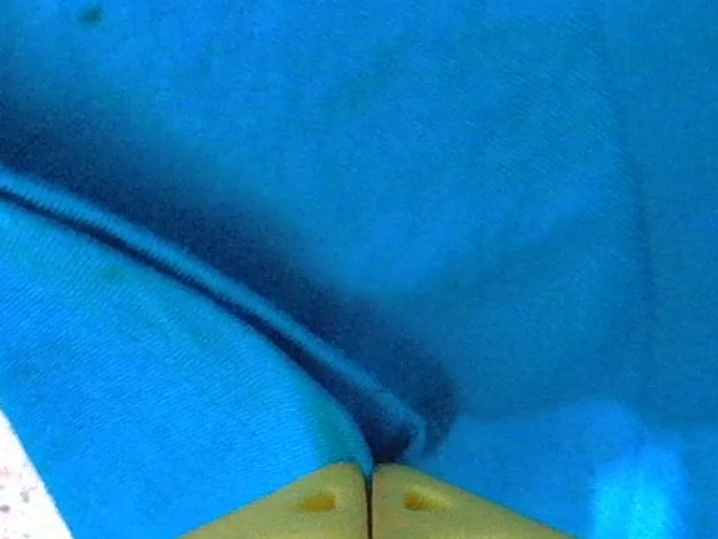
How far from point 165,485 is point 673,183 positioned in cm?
9.1

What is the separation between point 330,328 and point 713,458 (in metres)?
0.06

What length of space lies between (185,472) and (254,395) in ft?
0.07

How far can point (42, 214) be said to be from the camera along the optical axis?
0.09 meters

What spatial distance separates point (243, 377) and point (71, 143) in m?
0.04

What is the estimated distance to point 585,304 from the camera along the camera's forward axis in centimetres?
9.7

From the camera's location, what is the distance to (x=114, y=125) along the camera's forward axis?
0.09 metres

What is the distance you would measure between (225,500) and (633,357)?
67 millimetres

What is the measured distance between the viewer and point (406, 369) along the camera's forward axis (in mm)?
106

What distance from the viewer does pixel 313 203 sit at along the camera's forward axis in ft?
0.31

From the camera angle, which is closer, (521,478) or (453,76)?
(453,76)

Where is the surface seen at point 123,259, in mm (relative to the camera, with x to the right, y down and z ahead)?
(-32, -1, 96)

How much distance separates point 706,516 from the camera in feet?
0.37

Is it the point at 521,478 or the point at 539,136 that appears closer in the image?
the point at 539,136

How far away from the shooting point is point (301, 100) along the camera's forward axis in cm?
8.8

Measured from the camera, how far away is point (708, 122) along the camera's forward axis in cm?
8.4

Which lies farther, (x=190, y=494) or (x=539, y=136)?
(x=190, y=494)

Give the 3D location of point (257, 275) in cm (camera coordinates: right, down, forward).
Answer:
(-1.4, 0.1, 10.1)

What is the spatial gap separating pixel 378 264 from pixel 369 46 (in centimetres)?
3.0

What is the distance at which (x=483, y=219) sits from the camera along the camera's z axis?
9.3 cm

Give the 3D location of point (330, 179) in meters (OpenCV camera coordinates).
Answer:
(-0.004, -0.012, 0.093)
